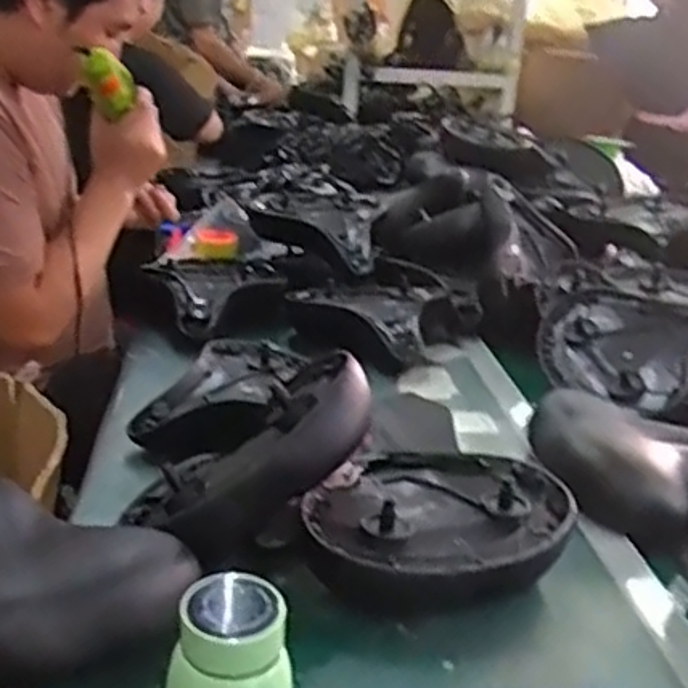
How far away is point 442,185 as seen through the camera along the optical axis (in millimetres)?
1891

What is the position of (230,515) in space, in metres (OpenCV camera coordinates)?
(-0.098, 0.147, 0.781)

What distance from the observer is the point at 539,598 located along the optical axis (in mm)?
820

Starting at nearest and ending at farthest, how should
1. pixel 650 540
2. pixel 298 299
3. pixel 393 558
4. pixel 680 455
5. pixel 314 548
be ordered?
pixel 393 558, pixel 314 548, pixel 650 540, pixel 680 455, pixel 298 299

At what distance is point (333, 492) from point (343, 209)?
1.016m

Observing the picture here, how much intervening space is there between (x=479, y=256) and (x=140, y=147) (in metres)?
0.671

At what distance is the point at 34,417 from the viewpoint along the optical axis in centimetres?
111.6

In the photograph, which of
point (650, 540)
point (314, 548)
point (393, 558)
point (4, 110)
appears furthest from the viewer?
point (4, 110)

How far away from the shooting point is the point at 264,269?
61.71 inches

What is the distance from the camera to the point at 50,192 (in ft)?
4.556

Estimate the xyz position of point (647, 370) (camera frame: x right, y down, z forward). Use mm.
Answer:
(384, 35, 1197)

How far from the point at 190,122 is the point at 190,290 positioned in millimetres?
1270

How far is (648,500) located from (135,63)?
67.76 inches

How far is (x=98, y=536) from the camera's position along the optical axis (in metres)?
0.689

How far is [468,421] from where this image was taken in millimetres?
1192

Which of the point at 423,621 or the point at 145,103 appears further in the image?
the point at 145,103

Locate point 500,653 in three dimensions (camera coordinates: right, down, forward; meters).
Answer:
(0.126, 0.249, 0.737)

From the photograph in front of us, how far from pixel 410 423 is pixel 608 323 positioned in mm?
337

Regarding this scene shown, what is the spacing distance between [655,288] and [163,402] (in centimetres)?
81.2

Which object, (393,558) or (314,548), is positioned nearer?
(393,558)

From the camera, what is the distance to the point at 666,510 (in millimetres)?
907

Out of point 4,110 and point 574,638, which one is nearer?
point 574,638

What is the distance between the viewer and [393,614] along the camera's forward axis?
0.770 m
